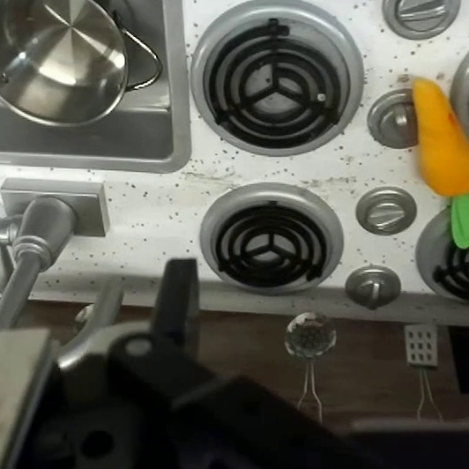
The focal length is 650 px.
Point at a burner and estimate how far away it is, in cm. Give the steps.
Location: (270, 224)
Edges: (201, 238), (341, 238)
Apparent size = 341 - 201 = 140 px
Real size ≈ 13.0 cm
Depth = focal length · real size / apparent size = 650 · 13.0 / 140 = 60.4 cm
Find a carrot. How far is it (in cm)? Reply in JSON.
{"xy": [446, 155], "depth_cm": 49.1}
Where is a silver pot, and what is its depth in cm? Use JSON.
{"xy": [47, 48], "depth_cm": 52.4}
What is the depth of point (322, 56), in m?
0.481
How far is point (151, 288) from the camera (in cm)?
66.1
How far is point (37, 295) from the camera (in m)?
0.685
